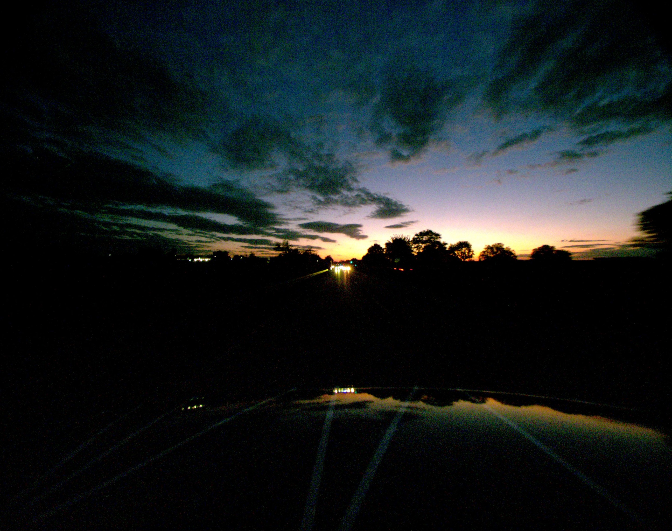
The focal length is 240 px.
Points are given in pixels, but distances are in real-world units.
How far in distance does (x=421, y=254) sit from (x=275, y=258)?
45.5 m

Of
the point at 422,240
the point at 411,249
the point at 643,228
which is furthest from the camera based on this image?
the point at 411,249

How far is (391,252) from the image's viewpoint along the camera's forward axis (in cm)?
7709

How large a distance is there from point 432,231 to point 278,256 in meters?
47.4

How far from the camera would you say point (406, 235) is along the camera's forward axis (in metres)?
77.1

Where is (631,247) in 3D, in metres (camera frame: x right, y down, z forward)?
(25.97, -1.78, 20.79)

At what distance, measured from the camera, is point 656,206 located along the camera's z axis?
67.4 feet

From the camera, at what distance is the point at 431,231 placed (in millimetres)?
56886

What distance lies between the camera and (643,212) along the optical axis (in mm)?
20072

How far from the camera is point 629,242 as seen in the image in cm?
2096

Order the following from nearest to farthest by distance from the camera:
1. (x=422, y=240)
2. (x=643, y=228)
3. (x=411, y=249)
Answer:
1. (x=643, y=228)
2. (x=422, y=240)
3. (x=411, y=249)

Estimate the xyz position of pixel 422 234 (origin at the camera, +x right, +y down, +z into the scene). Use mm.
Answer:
(21658, -8408, 59624)

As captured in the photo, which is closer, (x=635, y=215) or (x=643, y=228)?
(x=643, y=228)

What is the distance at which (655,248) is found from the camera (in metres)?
20.1

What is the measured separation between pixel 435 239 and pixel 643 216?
3763 cm

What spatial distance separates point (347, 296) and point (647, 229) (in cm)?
2542

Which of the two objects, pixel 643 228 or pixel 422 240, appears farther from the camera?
pixel 422 240

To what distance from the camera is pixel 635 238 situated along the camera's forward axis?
2046cm

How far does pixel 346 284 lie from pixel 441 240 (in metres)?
45.4

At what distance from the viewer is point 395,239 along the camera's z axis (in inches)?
2981

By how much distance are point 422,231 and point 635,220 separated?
39.6 metres

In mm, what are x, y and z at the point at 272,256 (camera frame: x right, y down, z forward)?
(-19947, -3480, 72567)

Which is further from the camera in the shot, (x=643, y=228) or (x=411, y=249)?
(x=411, y=249)
